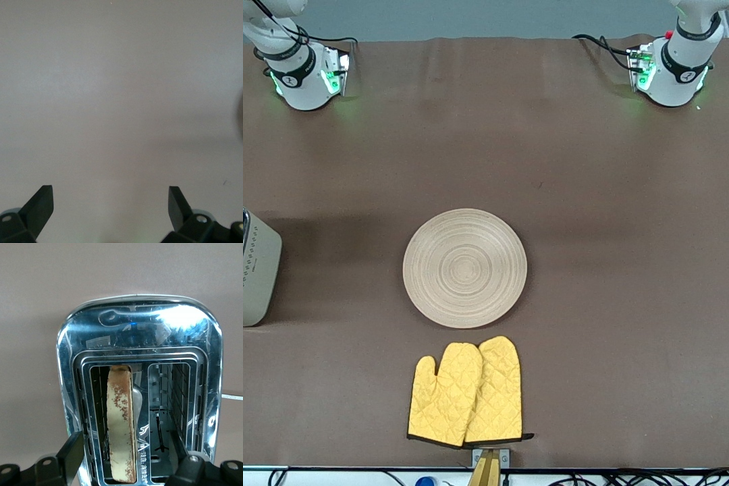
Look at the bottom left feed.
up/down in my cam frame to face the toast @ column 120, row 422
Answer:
up
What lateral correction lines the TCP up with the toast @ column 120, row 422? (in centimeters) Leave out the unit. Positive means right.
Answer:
-0.4
